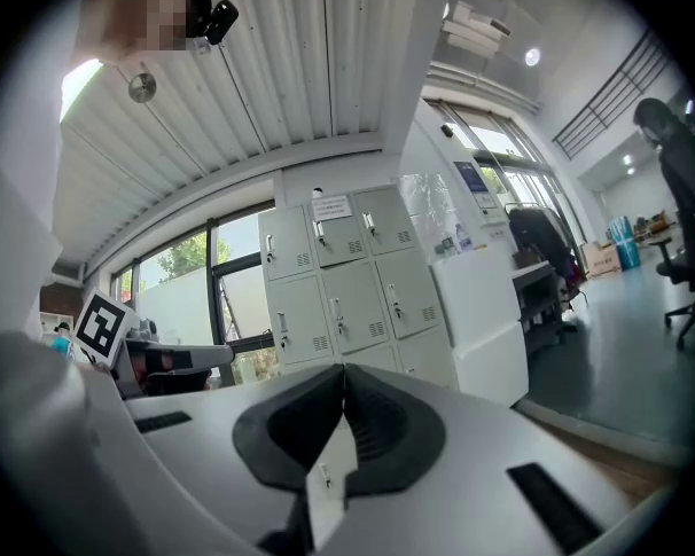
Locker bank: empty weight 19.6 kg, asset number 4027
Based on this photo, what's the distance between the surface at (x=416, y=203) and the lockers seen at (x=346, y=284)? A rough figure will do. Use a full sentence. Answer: The surface at (x=416, y=203) and the lockers seen at (x=346, y=284) sit about 73 centimeters from each other.
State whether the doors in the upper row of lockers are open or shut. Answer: The doors in the upper row of lockers are shut.
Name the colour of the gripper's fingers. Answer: Black
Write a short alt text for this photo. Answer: A fisheye view from a gripper facing a bank of pale lockers in a bright room with large windows.
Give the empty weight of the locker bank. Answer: 19.6 kg
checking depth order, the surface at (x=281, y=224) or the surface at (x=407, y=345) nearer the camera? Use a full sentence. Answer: From the camera's viewpoint, the closer of the surface at (x=281, y=224) and the surface at (x=407, y=345) is the surface at (x=407, y=345).
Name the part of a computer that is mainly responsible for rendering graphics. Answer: The GPU (graphics processing unit)
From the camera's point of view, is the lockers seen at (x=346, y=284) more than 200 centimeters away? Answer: no
